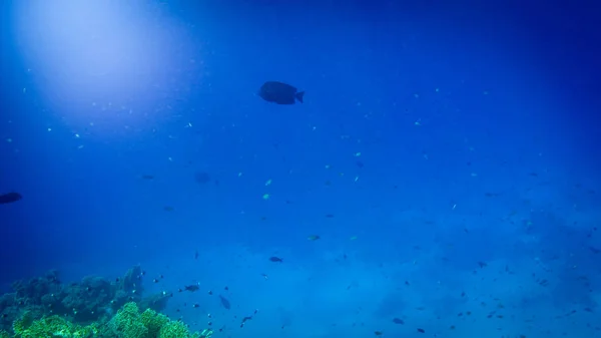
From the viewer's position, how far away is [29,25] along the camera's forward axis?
30.2 metres

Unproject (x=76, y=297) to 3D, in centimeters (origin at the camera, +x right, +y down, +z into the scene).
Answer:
(-781, 447, 1212)

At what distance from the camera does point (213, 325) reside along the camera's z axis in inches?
878

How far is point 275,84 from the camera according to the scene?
38.9 ft

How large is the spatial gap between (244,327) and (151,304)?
352 inches

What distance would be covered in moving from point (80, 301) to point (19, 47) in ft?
117

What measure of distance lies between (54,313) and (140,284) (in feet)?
23.4

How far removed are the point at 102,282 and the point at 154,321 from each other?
9799mm

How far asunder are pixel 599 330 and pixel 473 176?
2036 cm

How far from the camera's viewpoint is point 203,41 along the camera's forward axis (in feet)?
106

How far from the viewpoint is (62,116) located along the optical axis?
57.0m

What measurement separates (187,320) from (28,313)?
1631 centimetres

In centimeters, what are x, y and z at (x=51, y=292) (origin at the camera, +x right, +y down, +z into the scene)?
(-954, 472, 1332)

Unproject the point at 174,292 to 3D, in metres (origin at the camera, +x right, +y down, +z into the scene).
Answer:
(-10.20, 10.00, 28.20)

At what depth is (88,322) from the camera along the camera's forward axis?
1165cm

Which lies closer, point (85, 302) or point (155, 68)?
point (85, 302)

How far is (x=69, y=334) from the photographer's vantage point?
20.1ft

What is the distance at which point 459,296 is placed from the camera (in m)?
25.7

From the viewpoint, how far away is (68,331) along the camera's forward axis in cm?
617
